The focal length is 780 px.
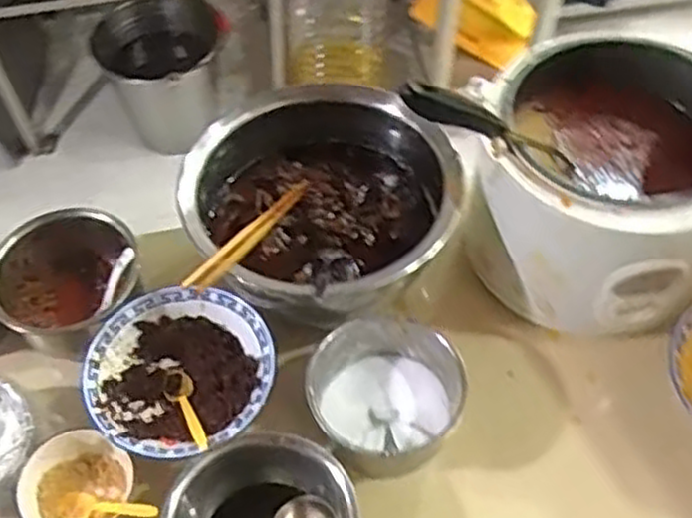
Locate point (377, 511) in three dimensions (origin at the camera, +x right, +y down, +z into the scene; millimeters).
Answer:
(29, 238, 724)

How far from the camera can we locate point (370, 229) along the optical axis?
85.2 centimetres

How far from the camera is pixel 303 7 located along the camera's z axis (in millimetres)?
1775

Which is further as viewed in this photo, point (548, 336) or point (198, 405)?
point (548, 336)

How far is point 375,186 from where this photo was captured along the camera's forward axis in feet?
2.88

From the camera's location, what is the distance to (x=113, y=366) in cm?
77.6

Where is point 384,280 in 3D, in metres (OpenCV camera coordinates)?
(0.035, 0.021, 0.733)

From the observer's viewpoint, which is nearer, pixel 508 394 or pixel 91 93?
pixel 508 394

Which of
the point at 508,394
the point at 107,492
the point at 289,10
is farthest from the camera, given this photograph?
the point at 289,10

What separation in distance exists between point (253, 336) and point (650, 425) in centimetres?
42.5

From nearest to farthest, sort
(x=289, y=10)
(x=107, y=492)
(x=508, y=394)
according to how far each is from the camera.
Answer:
(x=107, y=492) → (x=508, y=394) → (x=289, y=10)

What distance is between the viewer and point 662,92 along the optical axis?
86.0 centimetres

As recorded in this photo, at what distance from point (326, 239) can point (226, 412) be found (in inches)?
8.56

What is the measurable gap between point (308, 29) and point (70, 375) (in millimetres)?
1212

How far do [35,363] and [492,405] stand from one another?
49.3cm

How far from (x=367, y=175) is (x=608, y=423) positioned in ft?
1.22

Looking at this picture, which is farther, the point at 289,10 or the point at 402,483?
the point at 289,10

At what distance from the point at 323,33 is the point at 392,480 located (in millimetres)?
1310

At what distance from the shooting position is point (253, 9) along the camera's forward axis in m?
2.09

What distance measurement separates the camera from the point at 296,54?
6.082 feet

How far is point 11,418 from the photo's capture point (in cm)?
75.8

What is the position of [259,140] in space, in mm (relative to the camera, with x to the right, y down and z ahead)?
(-98, -132, 871)

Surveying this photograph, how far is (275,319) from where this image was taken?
0.84 meters
